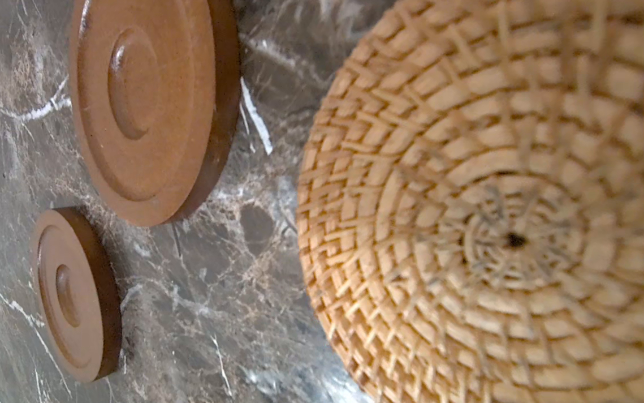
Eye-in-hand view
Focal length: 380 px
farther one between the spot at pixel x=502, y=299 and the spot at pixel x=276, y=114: The spot at pixel x=276, y=114.
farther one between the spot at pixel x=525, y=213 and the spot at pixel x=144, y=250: The spot at pixel x=144, y=250.
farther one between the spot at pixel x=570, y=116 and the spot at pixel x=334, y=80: The spot at pixel x=334, y=80.
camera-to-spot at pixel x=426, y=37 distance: 91 millimetres.
